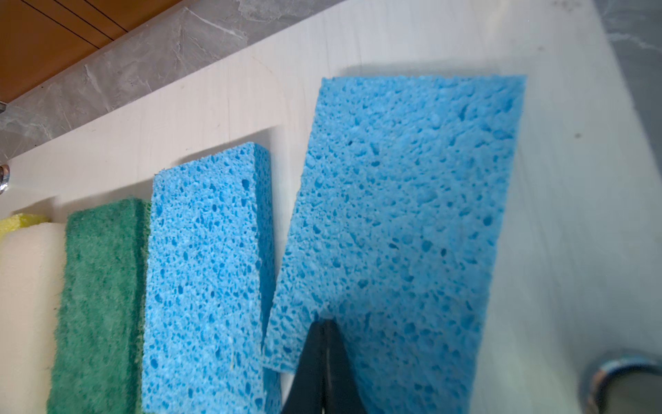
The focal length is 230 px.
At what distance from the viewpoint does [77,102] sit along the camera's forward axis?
35.4cm

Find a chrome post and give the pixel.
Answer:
(622, 380)

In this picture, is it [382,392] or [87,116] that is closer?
[382,392]

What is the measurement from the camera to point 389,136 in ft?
0.331

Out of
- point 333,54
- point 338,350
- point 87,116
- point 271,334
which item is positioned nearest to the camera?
point 338,350

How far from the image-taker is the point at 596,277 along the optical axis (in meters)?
0.078

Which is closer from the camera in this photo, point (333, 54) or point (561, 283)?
point (561, 283)

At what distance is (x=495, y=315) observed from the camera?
0.284ft

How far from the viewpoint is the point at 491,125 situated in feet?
0.292

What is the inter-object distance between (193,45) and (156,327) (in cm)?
28.8

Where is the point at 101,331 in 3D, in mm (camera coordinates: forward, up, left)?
(139, -72, 133)

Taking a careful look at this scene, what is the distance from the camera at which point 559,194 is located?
0.275 ft

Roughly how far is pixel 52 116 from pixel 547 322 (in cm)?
61.8

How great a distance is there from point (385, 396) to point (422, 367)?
0.017m

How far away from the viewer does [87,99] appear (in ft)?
1.134

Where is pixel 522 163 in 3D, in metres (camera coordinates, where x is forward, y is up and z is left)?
(0.089, 0.014, -0.077)

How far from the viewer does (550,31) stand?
9.2 centimetres

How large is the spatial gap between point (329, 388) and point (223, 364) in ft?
0.249
